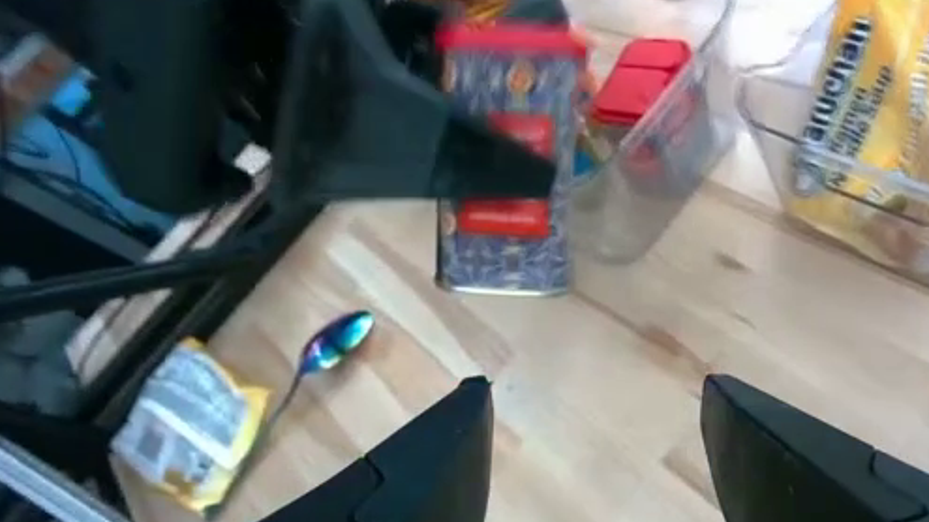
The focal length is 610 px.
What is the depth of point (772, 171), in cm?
35.2
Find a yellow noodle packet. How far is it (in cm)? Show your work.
Pixel: (186, 434)
Opposite edges: (156, 485), (229, 372)
Size in pixels = √((229 − 156)² + (485 − 372)²) = 135 px
True size ≈ 10.1 cm
Distance = focal length × true size ÷ size in pixels = 610 × 10.1 ÷ 135 = 45.6 cm
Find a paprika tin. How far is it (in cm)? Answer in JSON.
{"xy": [515, 62], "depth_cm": 18.1}
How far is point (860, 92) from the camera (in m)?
0.313
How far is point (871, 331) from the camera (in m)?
0.341
